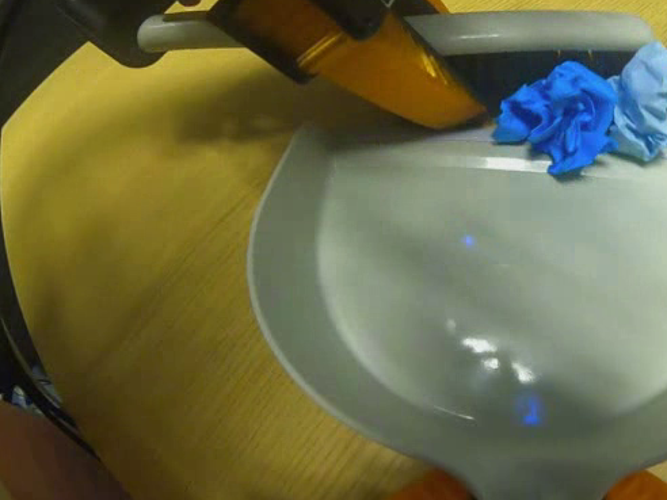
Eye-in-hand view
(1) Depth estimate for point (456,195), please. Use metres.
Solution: Close to 0.184 m.
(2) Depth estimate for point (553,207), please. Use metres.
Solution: Close to 0.166 m.
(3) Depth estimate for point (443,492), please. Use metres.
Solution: Close to 0.106 m.
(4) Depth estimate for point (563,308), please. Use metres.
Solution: Close to 0.147 m.
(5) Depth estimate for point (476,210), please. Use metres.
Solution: Close to 0.179 m.
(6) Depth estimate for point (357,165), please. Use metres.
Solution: Close to 0.207 m.
